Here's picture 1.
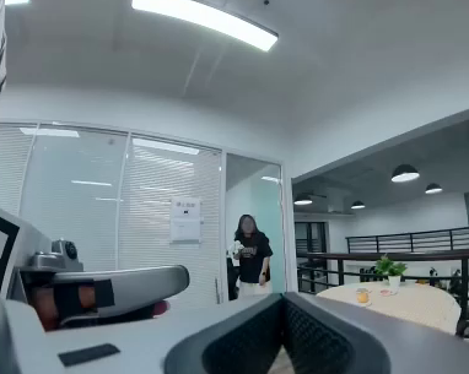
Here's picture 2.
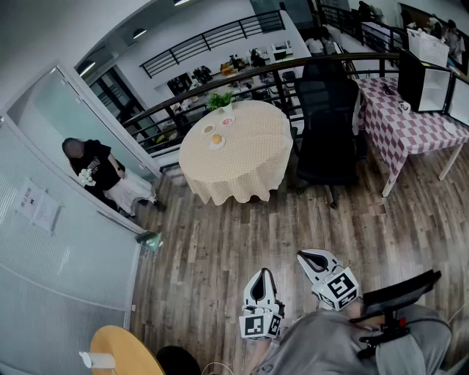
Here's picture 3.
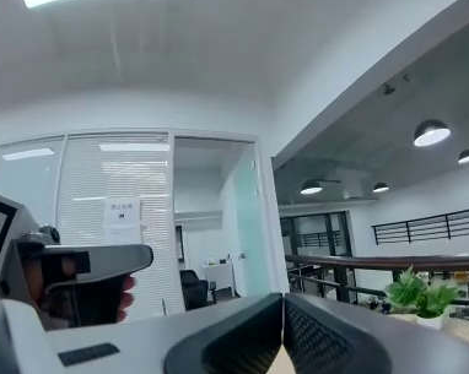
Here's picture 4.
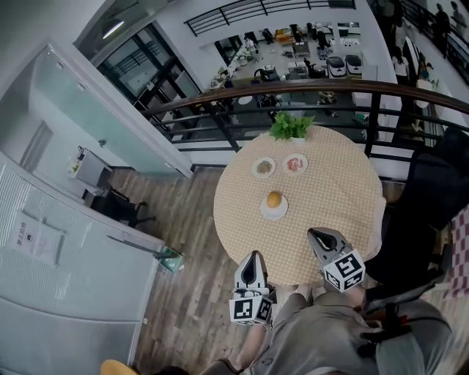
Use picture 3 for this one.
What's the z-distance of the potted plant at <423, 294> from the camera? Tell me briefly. Around 0.35 m.
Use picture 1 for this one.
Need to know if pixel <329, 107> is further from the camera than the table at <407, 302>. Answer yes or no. yes
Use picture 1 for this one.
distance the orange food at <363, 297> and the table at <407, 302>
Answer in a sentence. I'd say 0.31 m.
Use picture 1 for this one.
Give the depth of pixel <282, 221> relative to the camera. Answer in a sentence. Its depth is about 2.62 m.
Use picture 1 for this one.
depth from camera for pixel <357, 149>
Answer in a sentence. It's about 1.82 m away.
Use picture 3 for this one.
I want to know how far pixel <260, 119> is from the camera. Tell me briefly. 2.32 m, roughly.
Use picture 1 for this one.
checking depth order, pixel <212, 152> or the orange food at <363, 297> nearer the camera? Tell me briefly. Looks like the orange food at <363, 297>.
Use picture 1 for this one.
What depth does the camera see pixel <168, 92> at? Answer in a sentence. That's 2.48 m.
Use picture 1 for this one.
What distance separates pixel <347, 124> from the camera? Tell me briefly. 2.00 m, roughly.
